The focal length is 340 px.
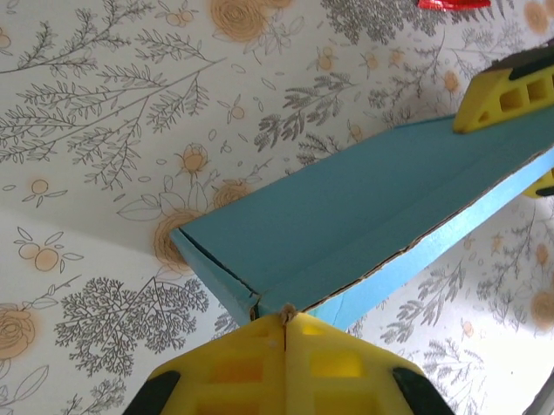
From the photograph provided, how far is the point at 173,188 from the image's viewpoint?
0.734 feet

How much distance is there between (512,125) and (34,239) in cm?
26.8

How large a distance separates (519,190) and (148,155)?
0.202 metres

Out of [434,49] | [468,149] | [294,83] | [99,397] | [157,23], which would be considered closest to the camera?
[468,149]

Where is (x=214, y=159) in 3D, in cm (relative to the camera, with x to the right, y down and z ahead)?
(-4.3, -3.3, 23.6)

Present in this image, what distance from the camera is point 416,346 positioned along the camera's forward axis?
0.914ft

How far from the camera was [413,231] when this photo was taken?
116 mm

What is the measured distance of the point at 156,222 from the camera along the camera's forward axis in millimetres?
218

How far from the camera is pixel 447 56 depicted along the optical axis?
33.0 centimetres

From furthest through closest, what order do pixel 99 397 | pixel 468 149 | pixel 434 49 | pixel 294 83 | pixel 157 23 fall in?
pixel 434 49, pixel 294 83, pixel 157 23, pixel 99 397, pixel 468 149

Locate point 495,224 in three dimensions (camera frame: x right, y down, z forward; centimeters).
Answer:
(21.4, 1.7, 32.7)

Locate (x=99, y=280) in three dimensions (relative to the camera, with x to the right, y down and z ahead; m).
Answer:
(-0.106, 0.043, 0.203)

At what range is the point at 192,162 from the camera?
230mm

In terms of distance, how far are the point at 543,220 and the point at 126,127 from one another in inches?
16.12

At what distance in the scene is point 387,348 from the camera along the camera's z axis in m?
0.269

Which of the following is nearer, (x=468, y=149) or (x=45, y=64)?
(x=468, y=149)

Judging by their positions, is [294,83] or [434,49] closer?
[294,83]

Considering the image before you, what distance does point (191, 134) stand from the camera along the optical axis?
0.761 ft

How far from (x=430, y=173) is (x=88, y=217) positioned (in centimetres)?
19.4

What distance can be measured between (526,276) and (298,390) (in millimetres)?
374

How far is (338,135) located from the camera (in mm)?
274

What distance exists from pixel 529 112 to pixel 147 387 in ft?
0.707

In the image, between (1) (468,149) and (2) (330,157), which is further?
(2) (330,157)
